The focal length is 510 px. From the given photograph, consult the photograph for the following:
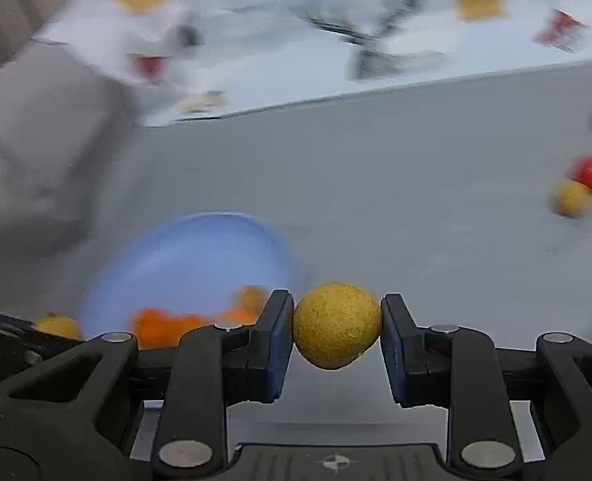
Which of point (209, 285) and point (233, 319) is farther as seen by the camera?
point (209, 285)

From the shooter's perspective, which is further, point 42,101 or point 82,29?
point 82,29

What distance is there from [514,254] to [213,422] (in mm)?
335

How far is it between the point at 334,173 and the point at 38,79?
14.35 inches

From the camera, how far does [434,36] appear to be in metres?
0.604

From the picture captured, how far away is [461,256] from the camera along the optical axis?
0.376 m

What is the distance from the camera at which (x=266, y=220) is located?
480 mm

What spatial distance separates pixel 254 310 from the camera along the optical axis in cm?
37.5

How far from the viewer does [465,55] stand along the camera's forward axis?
1.837 feet

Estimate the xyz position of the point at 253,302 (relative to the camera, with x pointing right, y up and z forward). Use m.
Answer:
(-0.032, -0.046, 0.383)

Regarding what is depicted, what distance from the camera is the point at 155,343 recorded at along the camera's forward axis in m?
0.386

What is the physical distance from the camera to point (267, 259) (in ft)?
1.384

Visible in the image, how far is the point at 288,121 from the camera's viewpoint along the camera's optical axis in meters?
0.592

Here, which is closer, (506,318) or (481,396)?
(481,396)

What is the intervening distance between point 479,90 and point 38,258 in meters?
0.500

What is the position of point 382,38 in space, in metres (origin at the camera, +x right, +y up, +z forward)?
(0.112, 0.265, 0.637)

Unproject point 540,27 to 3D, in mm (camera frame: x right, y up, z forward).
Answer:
(295, 255, 536)

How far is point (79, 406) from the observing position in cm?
7.0

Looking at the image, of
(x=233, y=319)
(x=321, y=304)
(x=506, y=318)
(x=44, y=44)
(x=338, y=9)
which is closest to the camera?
(x=321, y=304)

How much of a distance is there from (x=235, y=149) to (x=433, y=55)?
26.6 centimetres

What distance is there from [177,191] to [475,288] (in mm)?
349

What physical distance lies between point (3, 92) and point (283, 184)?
33.7 cm

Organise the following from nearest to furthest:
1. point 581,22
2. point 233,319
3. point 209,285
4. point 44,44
point 233,319
point 209,285
point 581,22
point 44,44
